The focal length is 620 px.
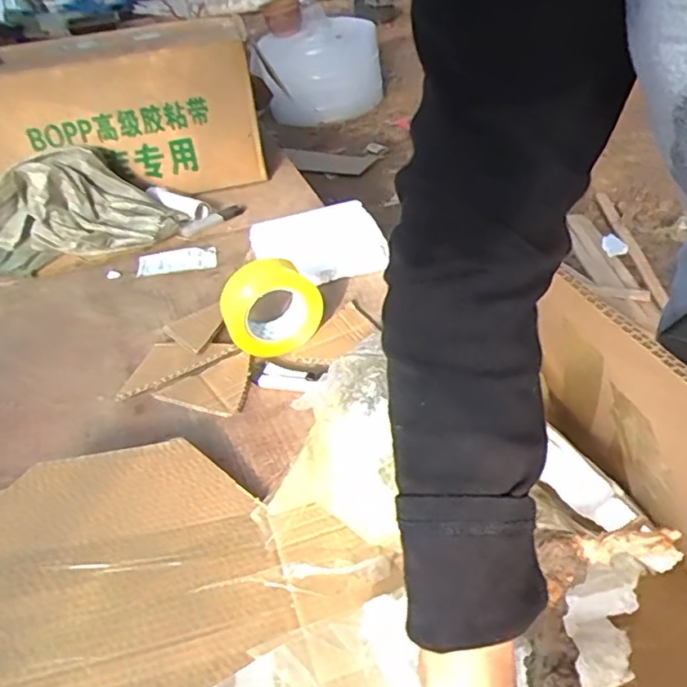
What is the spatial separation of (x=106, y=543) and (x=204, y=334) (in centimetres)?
34.6

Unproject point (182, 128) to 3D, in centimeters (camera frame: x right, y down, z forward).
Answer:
(-32.9, -44.0, 126.5)

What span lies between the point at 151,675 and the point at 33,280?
2.766 feet

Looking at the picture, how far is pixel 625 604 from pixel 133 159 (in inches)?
47.80

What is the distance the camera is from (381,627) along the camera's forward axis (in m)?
0.465

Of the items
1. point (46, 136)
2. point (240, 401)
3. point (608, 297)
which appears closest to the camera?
point (608, 297)

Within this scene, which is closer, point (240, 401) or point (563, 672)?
point (563, 672)

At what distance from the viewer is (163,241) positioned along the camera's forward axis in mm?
1142

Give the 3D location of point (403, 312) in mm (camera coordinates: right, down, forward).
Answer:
(28, -14, 292)

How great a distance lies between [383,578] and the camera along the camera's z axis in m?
0.547

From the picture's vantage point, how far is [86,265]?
113.1cm

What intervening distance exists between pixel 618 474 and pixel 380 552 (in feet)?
0.732

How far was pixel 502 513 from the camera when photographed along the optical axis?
274mm

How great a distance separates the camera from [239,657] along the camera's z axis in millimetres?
503

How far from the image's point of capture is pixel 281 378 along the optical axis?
777 millimetres

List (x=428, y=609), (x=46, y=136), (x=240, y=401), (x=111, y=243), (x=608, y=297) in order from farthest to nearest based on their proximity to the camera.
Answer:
(x=46, y=136)
(x=111, y=243)
(x=240, y=401)
(x=608, y=297)
(x=428, y=609)

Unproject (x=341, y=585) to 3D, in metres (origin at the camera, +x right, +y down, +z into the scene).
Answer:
(-0.002, 0.215, 0.546)

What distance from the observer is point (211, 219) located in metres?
1.196

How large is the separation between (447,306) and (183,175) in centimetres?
113.1

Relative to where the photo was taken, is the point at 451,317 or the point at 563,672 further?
the point at 563,672

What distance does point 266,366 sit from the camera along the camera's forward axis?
31.21 inches

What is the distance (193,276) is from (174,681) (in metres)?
0.681

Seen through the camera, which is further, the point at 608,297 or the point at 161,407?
the point at 161,407
